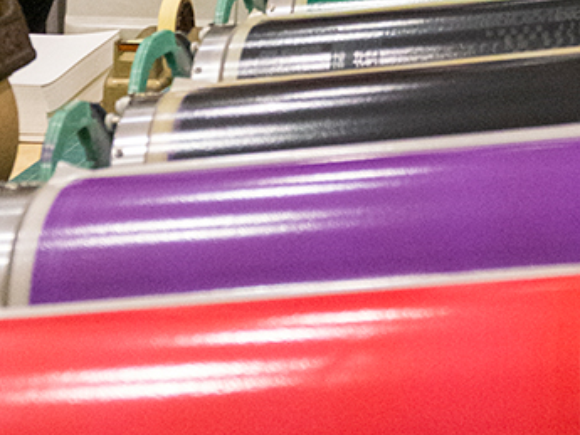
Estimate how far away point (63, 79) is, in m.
1.460
